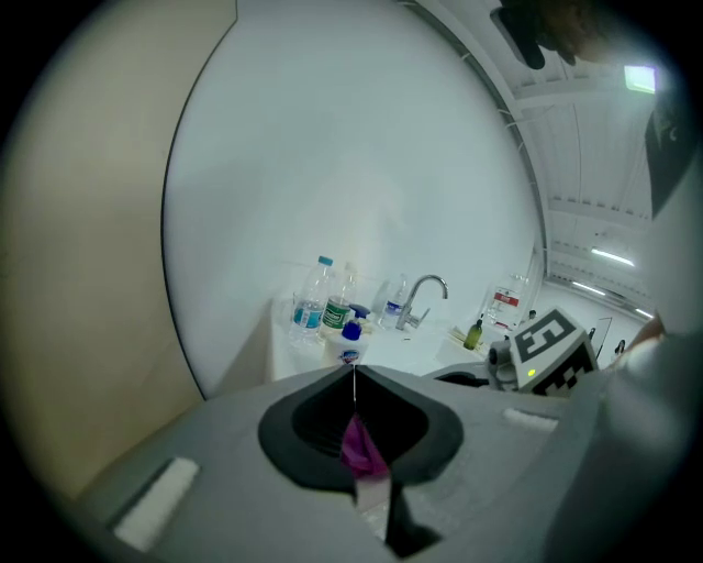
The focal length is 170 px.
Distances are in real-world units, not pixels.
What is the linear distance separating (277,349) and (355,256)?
38.5cm

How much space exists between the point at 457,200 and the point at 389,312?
2.280 feet

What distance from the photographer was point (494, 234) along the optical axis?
3.442ft

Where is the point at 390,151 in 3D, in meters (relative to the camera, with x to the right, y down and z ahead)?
(0.139, -0.485, 0.516)

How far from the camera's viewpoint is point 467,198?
776mm

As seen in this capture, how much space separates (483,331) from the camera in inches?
42.30

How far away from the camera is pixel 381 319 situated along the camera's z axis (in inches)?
25.19

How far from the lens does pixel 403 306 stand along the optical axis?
0.668m

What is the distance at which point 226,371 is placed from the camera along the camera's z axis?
462 mm

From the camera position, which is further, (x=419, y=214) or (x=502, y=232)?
(x=502, y=232)

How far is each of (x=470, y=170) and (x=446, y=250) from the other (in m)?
0.527

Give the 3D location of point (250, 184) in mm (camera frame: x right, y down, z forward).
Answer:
(-278, -266, 373)

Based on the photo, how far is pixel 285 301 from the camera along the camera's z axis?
0.483 metres

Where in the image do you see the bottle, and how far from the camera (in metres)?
[352,339], 0.266 metres

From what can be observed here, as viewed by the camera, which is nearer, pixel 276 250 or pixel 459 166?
pixel 276 250

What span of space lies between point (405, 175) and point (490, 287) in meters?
1.280

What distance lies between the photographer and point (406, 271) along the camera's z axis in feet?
2.298

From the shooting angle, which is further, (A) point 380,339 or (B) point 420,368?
(B) point 420,368
